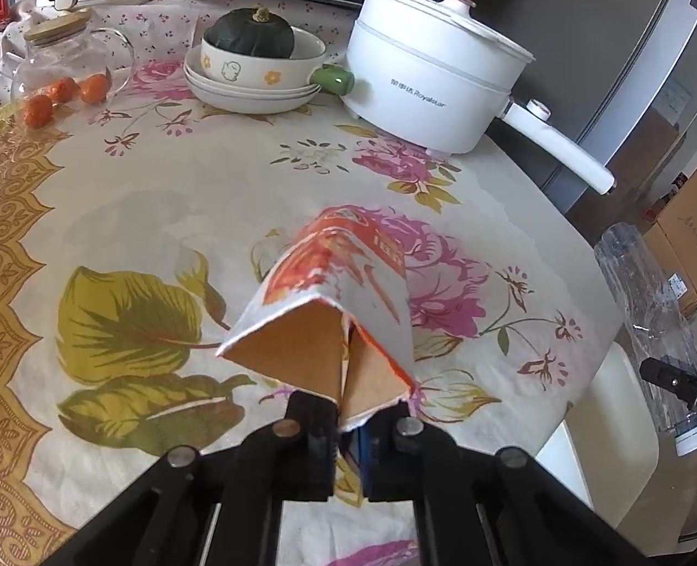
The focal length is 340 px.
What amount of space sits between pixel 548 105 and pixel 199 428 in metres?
0.71

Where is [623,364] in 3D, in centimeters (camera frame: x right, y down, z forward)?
(41.3, 12.5, 37.1)

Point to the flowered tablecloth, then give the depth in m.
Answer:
(142, 218), 0.221 m

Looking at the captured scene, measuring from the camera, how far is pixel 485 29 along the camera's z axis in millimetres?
243

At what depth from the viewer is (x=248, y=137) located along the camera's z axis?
309 mm

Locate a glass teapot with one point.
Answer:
[71,58]

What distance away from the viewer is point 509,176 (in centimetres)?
43.8

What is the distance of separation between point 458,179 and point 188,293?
0.33m

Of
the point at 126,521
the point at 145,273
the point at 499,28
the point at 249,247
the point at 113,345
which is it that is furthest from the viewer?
the point at 499,28

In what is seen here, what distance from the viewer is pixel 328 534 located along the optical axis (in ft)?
0.47

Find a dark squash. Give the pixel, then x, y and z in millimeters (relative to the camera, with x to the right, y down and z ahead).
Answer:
(250, 34), at (-101, -254, 267)

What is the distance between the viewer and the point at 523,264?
1.054ft

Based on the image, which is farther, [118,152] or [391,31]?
[391,31]

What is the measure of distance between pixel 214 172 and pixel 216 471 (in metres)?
0.26

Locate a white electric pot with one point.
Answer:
[433,80]

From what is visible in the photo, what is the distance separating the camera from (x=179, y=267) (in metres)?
0.21

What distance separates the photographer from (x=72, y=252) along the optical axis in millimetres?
184

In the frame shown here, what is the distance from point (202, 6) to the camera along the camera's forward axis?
1.064 ft

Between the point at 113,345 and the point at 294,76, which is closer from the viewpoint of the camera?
the point at 113,345

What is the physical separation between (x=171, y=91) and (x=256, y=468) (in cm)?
43.5

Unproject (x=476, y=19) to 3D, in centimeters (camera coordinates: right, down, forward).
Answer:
(30.0, -61.2, 56.5)
